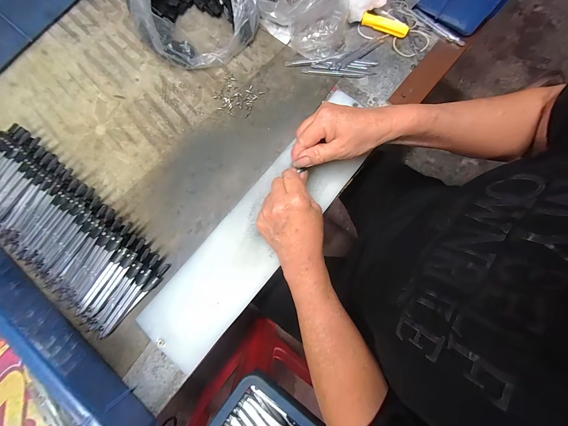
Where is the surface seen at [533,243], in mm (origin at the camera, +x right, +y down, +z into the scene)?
(174, 21, 174)

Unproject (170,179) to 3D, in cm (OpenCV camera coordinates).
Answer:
(-15.6, -4.6, 34.2)

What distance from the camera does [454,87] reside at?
1.020 meters

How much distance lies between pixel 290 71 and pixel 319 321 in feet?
1.117

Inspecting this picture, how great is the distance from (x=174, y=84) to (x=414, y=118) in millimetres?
330

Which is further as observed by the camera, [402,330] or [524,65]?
[524,65]

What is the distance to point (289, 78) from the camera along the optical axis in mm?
367

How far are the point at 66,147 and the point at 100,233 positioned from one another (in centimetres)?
15.3

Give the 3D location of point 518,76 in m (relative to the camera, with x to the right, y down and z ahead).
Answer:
(0.947, -0.555, 1.010)

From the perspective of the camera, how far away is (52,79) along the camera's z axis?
14.41 inches

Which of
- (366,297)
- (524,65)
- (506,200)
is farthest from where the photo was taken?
(524,65)

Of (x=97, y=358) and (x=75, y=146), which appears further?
(x=75, y=146)

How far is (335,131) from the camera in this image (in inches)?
10.43

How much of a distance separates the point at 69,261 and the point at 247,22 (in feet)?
1.283

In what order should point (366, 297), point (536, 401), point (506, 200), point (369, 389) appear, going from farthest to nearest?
point (366, 297) > point (369, 389) > point (506, 200) > point (536, 401)

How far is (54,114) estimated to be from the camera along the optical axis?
357 mm

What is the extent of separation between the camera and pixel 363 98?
1.181ft

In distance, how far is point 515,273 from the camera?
0.571ft

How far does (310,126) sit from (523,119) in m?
0.222

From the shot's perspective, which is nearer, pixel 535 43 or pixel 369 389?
pixel 369 389

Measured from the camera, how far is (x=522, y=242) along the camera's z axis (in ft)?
0.589

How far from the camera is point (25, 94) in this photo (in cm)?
36.0

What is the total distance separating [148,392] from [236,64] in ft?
1.463
